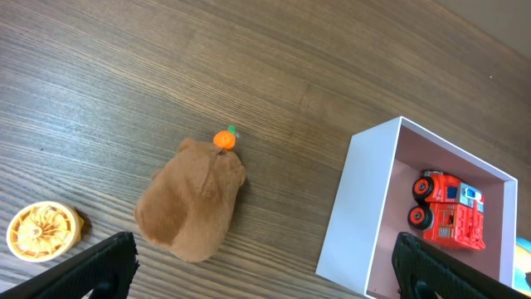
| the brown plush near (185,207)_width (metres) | 0.077 |
